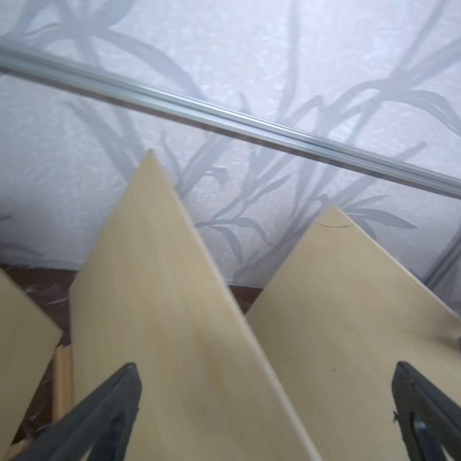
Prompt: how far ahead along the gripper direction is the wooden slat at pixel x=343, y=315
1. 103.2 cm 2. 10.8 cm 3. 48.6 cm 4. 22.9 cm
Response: 4.

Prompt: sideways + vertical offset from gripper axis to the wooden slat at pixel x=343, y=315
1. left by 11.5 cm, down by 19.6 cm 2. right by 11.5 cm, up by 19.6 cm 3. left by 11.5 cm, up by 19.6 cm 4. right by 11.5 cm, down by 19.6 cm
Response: 4.

